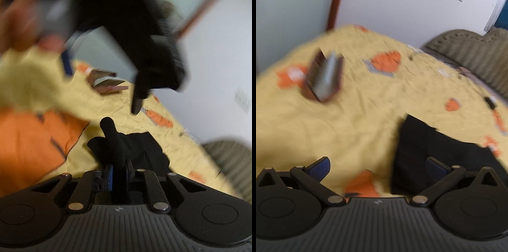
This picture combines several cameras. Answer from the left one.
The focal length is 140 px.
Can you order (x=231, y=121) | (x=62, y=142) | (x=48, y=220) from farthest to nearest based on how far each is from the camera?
(x=231, y=121)
(x=62, y=142)
(x=48, y=220)

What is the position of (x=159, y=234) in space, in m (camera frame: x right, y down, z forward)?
(0.012, 0.038, 0.039)

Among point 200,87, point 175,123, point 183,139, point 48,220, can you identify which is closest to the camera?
point 48,220

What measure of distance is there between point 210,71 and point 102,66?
34.63 inches

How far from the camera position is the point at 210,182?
1.381 feet

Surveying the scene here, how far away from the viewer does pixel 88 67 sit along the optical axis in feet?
1.38

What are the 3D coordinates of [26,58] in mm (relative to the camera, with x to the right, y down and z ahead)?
(-211, -147, 232)

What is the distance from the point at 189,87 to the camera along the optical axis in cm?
111.8

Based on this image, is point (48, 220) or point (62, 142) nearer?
point (48, 220)

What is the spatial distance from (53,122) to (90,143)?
5.5 centimetres

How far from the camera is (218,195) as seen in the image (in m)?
0.06

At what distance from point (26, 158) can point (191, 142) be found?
0.69 metres

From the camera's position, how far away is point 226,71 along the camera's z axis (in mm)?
932

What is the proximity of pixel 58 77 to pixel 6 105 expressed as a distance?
15.5 centimetres

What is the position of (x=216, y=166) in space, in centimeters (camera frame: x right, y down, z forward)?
(72.9, 31.2, 96.0)

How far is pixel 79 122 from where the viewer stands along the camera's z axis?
0.669ft

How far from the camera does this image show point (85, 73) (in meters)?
0.37

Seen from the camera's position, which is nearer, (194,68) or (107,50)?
(107,50)

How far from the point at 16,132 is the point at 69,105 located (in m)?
0.11

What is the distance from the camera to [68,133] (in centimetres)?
17.4

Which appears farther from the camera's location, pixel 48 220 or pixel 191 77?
pixel 191 77

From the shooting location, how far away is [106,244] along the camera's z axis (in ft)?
0.11

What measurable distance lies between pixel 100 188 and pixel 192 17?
151.2cm
